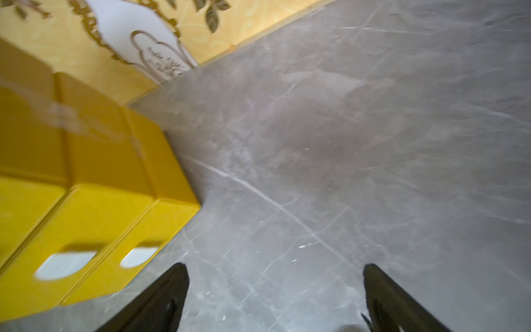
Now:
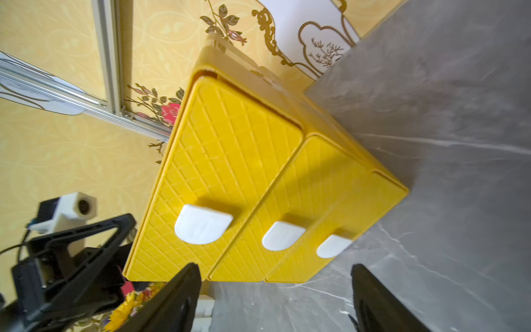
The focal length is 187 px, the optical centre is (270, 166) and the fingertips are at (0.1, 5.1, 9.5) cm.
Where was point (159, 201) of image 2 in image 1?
out of view
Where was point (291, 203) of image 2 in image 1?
[73, 235]
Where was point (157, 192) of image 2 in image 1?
out of view
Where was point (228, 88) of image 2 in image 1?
out of view
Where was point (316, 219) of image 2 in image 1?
[111, 241]
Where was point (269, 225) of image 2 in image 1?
[43, 259]
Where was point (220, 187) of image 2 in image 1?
out of view
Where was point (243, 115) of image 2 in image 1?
out of view
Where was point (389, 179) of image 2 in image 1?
[177, 202]
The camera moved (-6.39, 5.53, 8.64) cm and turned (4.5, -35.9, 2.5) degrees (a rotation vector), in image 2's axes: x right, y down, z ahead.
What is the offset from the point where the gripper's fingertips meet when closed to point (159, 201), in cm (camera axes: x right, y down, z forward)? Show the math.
Same point in image 1: out of view, so can't triangulate
Depth ≈ 13.5 cm
Right of the camera ≈ -8.1 cm
Down from the camera ≈ 2.4 cm
Offset = (right, down, depth) - fingertips = (-8.1, 2.4, 13.5) - (0.1, 5.1, 9.5) = (-8.2, -2.7, 4.0) cm
Between the fingers? no
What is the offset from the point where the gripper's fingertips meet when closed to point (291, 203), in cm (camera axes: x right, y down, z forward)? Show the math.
Same point in image 1: (73, 235)
Lens distortion: small
Corrected for the turn = (73, 235) rotated by (-4.5, 35.9, -2.5) degrees = (235, 233)
Shift in x = 235 - 291 = -56 px
Pixels from centre = 235 - 270 = -35 px
Depth = (focal length × move right - pixels from centre × move ahead) / shift = (187 × (-6.39) - (-35) × 8.64) / (-56) = (-1194.93 - (-302.4)) / (-56) = -892.53 / (-56) = 15.9 cm
Right of the camera ≈ 1.8 cm
Down from the camera ≈ 2.9 cm
Offset = (right, down, depth) - fingertips = (1.8, 2.9, 15.9) - (0.1, 5.1, 9.5) = (1.7, -2.2, 6.4) cm
Between the fingers? no
